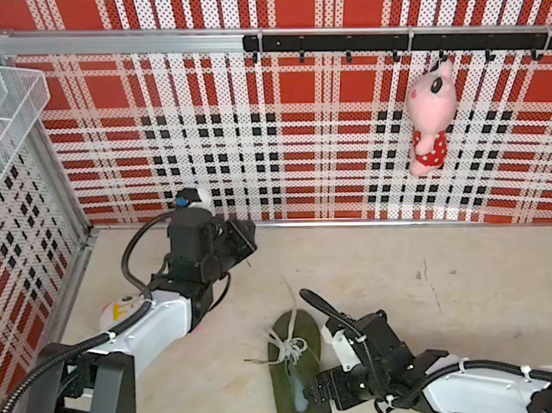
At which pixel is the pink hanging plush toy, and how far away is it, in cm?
(431, 89), 91.9 cm
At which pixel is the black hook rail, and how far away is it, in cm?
(537, 44), 90.8 cm
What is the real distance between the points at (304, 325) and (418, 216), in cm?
46.2
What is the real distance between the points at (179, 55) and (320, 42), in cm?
25.9
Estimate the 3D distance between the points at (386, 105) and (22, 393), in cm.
83.4
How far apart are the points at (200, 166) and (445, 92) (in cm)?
54.4
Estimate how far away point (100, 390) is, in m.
0.506
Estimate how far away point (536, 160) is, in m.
1.152
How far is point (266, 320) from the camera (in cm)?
106.8
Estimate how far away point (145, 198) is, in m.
1.232
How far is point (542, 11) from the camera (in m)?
0.901
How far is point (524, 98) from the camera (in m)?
1.034
